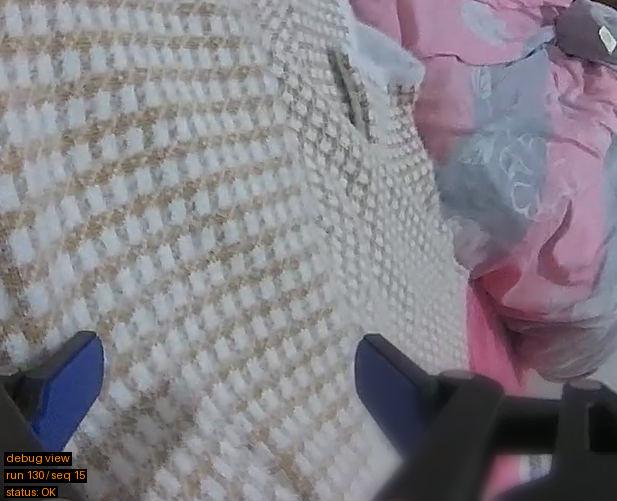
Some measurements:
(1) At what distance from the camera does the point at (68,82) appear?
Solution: About 14.7 centimetres from the camera.
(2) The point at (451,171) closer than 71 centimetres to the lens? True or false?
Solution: True
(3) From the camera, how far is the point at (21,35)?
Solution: It's roughly 13.2 centimetres from the lens.
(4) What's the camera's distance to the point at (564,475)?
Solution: The point at (564,475) sits about 7.0 centimetres away.
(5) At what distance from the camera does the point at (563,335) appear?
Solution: Approximately 76.9 centimetres.
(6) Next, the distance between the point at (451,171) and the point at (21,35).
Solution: Around 48.1 centimetres.
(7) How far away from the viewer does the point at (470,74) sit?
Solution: It's 57.8 centimetres away.
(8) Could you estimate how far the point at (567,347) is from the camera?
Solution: Roughly 79.0 centimetres.
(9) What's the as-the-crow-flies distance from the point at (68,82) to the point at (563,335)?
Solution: About 77.4 centimetres apart.
